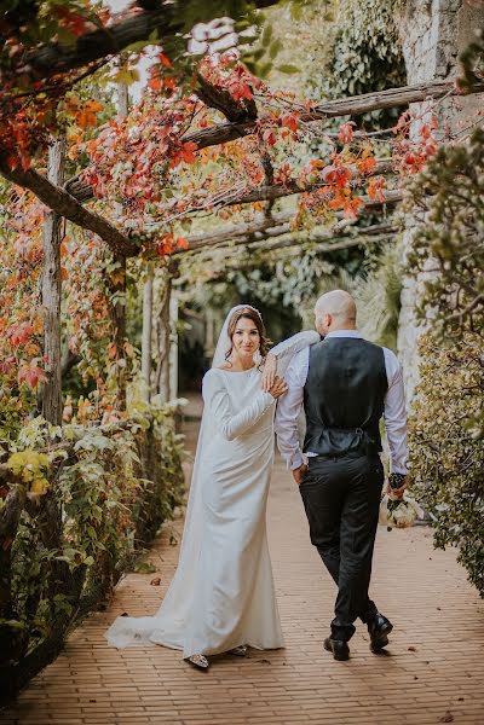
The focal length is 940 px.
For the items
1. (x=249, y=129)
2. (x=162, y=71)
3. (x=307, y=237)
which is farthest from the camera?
(x=307, y=237)

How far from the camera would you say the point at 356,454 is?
4824mm

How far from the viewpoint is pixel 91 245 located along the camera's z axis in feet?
23.0

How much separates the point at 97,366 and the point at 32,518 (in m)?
2.78

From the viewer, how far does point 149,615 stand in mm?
5742

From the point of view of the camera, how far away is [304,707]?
4234 millimetres

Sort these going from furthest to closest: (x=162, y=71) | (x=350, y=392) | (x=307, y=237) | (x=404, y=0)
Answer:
(x=307, y=237), (x=404, y=0), (x=350, y=392), (x=162, y=71)

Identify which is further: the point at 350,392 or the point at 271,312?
the point at 271,312

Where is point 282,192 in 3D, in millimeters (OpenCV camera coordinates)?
(303, -1271, 7031)

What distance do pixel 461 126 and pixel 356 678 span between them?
5290 mm

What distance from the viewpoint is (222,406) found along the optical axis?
5012 mm

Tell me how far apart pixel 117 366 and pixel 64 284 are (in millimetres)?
947

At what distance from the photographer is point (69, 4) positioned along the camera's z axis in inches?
133

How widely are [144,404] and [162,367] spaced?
2.84 metres

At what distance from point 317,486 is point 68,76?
2364 mm

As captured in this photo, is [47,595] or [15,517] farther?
[47,595]

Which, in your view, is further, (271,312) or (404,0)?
(271,312)

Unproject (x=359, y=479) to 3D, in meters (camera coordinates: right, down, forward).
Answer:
(0.61, 0.60, 4.82)

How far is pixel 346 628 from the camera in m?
4.92

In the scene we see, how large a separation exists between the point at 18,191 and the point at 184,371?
1582 cm

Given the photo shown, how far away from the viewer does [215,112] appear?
6.33m

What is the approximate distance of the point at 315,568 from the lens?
23.8 ft

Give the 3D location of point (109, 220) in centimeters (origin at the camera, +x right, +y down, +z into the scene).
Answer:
(-98, -105, 694)
